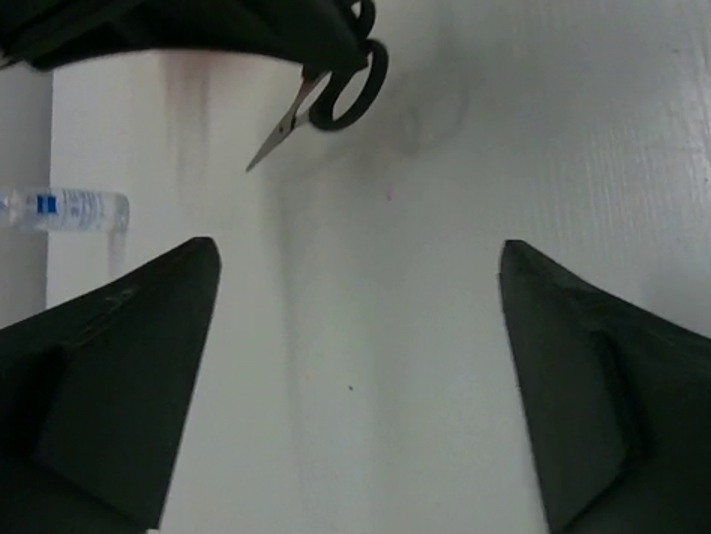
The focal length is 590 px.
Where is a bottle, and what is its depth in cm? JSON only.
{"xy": [36, 207], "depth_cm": 40.9}
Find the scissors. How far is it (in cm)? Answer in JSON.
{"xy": [320, 114], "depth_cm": 24.6}
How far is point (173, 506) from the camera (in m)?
0.377
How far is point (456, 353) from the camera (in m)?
0.247
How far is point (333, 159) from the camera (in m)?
0.310
